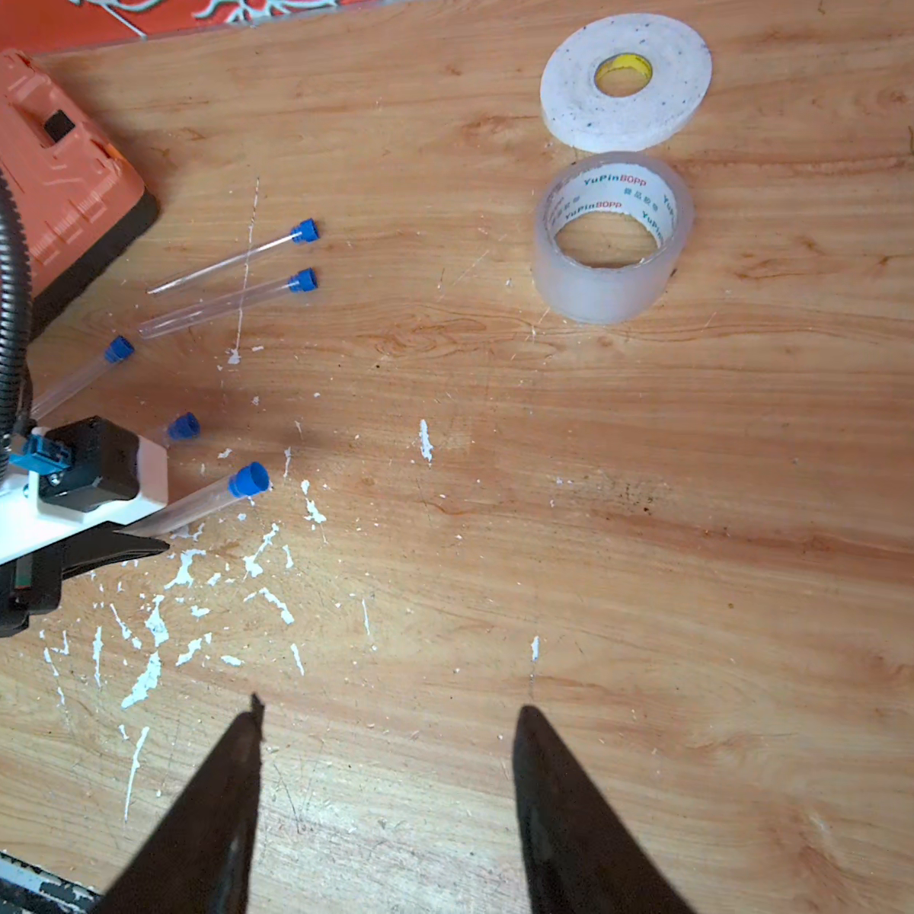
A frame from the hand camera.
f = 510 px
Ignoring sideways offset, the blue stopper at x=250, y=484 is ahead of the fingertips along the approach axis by 18.5 cm.
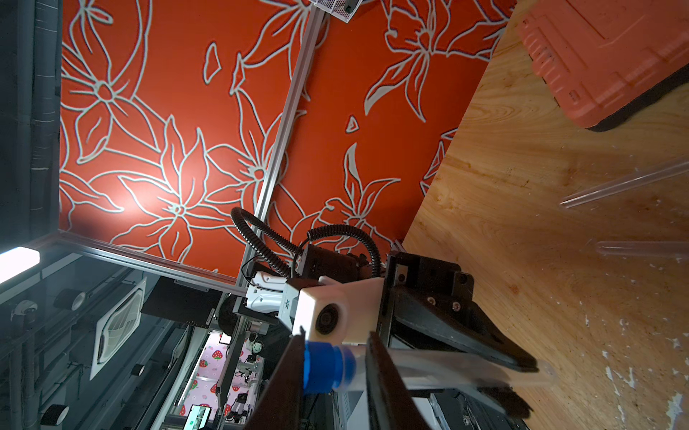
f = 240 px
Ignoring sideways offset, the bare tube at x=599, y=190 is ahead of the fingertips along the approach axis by 21.1 cm.
